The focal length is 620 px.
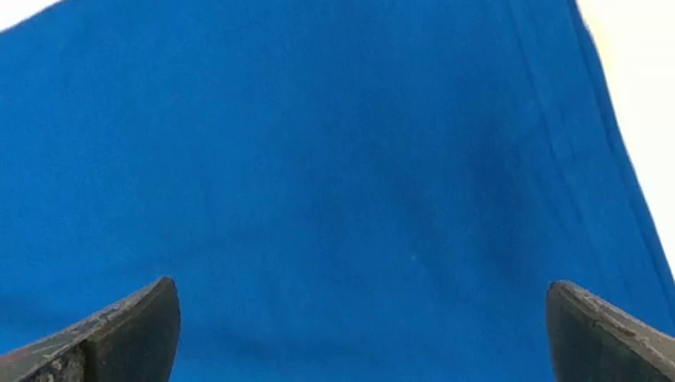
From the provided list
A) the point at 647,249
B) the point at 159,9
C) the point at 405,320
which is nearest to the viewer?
the point at 647,249

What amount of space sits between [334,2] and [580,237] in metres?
0.123

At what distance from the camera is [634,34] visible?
20.1 centimetres

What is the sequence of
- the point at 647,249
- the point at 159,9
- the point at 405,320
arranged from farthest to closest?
the point at 159,9 → the point at 405,320 → the point at 647,249

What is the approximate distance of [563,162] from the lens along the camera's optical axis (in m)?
0.208

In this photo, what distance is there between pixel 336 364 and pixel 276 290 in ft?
0.120

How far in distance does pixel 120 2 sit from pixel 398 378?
0.605ft

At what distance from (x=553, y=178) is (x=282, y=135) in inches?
3.97

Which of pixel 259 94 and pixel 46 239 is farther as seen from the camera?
pixel 46 239

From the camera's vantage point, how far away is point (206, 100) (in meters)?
0.245

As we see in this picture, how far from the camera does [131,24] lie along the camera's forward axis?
0.252 meters

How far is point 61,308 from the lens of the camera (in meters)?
0.267

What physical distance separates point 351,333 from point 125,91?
0.434 ft

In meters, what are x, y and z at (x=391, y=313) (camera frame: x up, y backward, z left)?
(-0.046, -0.227, -0.020)

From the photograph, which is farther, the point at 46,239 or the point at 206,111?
the point at 46,239

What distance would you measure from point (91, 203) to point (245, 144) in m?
0.073

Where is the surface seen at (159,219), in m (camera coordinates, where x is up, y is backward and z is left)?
(-0.012, -0.252, 0.071)

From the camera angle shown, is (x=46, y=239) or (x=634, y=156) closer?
(x=634, y=156)

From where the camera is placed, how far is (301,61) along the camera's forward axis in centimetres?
23.3

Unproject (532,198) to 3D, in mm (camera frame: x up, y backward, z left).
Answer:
(-3, -211, -68)

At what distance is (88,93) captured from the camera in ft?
0.850

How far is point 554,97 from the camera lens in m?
0.208

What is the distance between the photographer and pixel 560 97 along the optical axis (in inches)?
8.16
